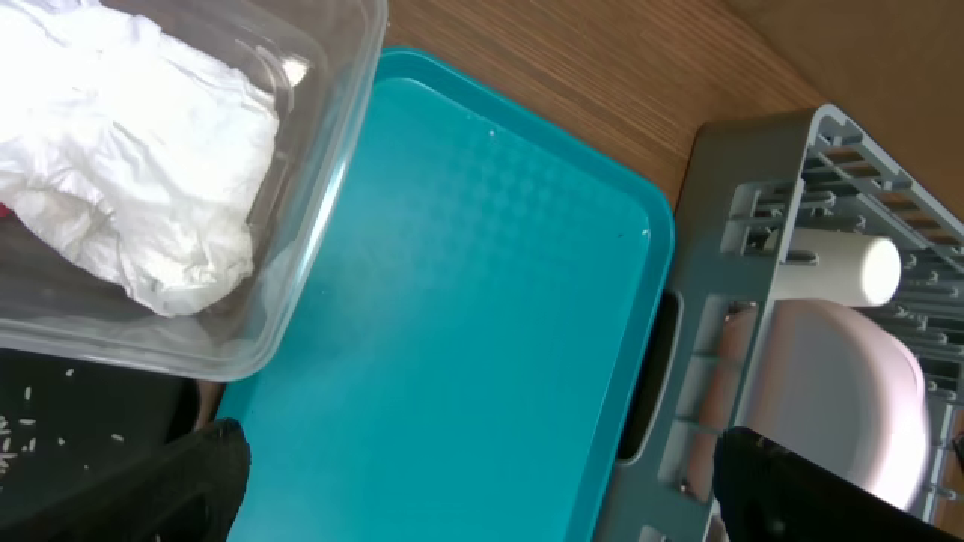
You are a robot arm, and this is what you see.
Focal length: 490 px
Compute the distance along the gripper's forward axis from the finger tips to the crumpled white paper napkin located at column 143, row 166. Roughly 6.3 inches
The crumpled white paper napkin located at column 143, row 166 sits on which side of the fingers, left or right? Left
